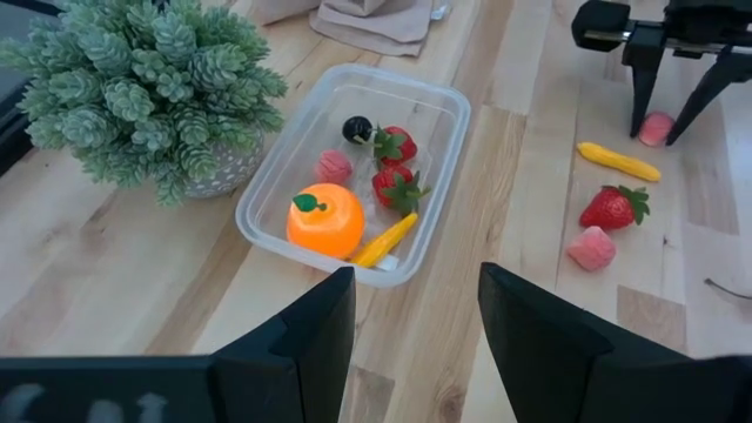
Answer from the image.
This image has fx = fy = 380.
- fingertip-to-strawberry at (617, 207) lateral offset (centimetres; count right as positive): 16.3
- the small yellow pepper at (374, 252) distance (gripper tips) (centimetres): 16.4
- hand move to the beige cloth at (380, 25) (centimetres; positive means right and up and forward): -1.1, 10.8, 34.9
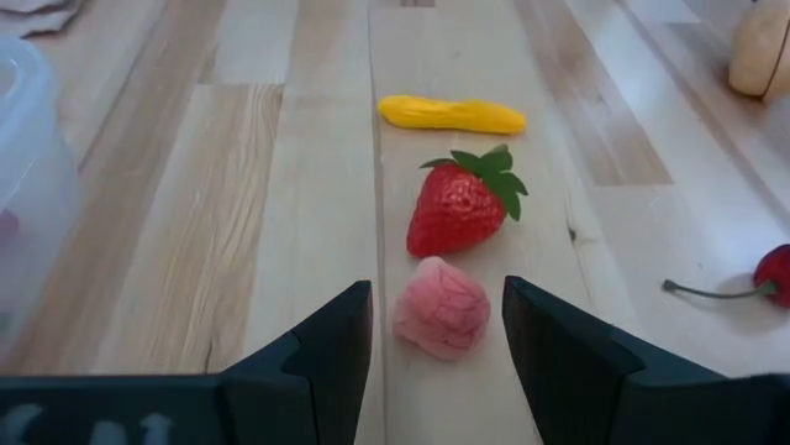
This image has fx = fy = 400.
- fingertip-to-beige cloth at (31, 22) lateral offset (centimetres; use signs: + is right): -21.1
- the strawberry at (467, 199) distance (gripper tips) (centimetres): 3.6
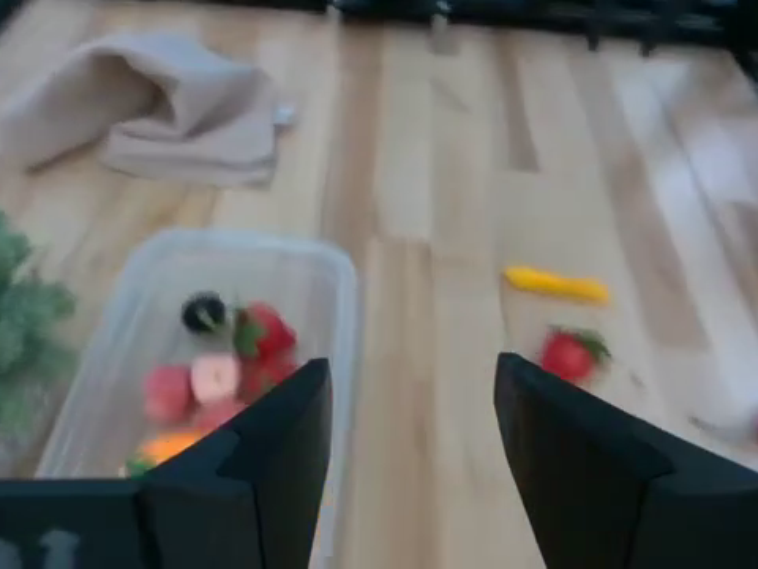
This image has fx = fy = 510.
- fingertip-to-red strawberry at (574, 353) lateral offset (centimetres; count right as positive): 10.6
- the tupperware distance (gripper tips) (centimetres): 23.7
